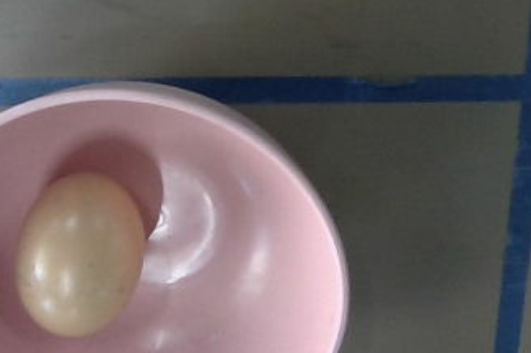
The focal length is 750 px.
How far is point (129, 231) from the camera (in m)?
0.25
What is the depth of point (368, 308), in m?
0.29
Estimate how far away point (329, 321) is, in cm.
23.6
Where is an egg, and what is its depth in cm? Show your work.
Pixel: (82, 236)
Opposite edges: (67, 336), (92, 172)
Apparent size = sqrt((92 - 67)^2 + (336 - 172)^2) = 166 px
Physical size: about 5.5 cm
Distance = focal length * physical size / apparent size = 750 * 5.5 / 166 = 24.8 cm
